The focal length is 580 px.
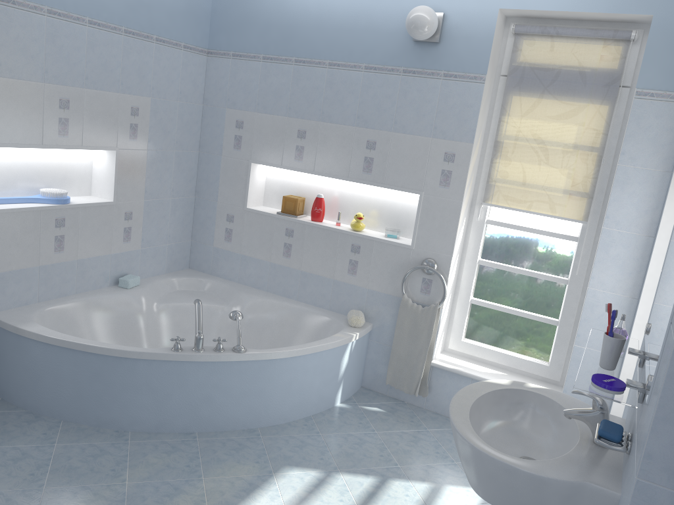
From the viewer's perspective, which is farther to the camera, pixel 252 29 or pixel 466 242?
pixel 252 29

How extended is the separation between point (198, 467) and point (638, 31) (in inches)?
123

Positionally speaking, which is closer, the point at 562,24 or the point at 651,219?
the point at 651,219

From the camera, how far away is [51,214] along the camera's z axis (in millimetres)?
3279

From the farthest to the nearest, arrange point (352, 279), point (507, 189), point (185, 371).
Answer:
point (352, 279), point (507, 189), point (185, 371)

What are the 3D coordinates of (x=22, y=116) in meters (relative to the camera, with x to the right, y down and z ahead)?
(-1.62, -0.70, 3.00)

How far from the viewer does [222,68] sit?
4.05 meters

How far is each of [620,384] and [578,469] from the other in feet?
0.95

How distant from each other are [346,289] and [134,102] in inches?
70.1

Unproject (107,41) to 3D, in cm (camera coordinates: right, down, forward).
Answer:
(-132, -121, 335)

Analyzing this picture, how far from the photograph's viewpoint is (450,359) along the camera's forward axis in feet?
12.0

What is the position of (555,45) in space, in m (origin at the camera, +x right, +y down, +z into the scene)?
(1.21, -1.14, 3.23)

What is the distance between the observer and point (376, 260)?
3710mm

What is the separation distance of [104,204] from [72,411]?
4.14 ft

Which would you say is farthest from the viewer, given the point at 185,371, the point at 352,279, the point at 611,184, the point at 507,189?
the point at 352,279

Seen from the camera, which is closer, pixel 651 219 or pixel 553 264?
pixel 651 219

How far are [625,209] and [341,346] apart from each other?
67.7 inches

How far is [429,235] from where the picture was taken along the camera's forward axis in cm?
352

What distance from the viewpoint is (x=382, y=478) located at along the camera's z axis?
2.90m

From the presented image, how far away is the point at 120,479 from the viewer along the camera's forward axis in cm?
261

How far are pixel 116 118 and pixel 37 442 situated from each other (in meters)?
1.88

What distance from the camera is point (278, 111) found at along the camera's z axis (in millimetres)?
3895

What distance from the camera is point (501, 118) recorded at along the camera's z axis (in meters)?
3.41
